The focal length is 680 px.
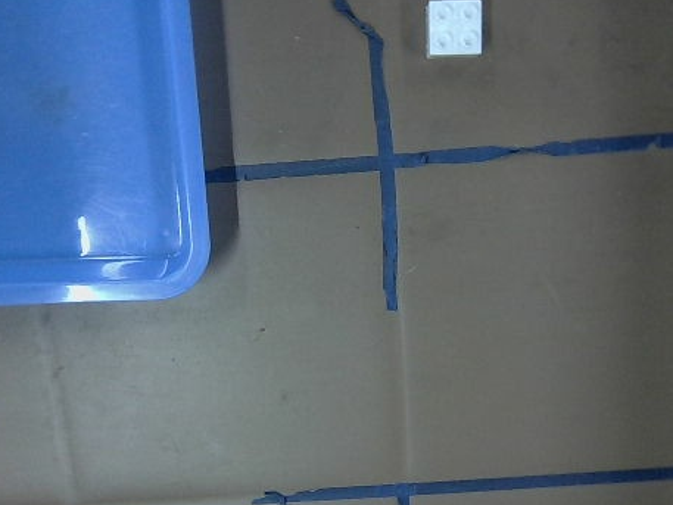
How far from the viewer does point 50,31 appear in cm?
44.9

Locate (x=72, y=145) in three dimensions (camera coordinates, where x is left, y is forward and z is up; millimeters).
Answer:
(174, 462, 71)

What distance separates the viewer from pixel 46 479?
0.507 m

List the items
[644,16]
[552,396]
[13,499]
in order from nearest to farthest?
[644,16]
[552,396]
[13,499]

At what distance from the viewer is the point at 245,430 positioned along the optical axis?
0.493m

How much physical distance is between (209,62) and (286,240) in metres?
0.125

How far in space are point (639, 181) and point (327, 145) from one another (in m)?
0.211

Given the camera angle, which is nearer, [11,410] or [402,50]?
[402,50]

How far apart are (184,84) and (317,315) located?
0.174m

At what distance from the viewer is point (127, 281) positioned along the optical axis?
0.447m

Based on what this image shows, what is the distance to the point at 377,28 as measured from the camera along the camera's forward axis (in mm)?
441

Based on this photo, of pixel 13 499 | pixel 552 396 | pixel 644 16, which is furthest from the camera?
pixel 13 499

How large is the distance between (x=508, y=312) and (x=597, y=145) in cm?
12.7

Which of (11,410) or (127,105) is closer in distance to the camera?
(127,105)

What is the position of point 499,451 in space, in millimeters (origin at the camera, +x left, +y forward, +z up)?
(-120, 488, -146)

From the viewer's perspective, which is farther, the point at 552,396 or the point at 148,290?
the point at 552,396

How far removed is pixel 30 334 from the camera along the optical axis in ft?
1.599

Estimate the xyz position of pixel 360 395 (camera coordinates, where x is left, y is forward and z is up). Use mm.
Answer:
(-17, 485, -103)

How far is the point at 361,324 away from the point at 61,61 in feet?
0.860

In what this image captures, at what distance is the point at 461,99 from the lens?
17.58 inches

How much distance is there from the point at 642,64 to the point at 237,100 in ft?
0.867

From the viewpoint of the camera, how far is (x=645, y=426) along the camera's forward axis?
0.481 metres

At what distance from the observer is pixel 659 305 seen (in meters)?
0.465
